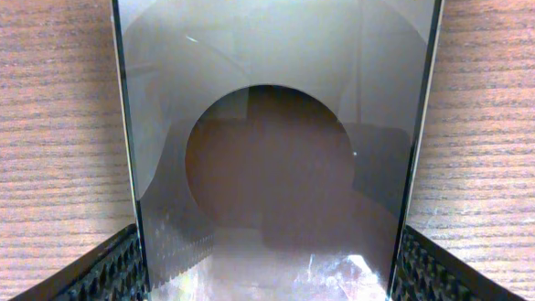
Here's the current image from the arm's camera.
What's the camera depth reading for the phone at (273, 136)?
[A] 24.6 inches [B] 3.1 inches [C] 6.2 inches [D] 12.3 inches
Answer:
B
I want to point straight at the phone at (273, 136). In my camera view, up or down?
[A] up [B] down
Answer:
A
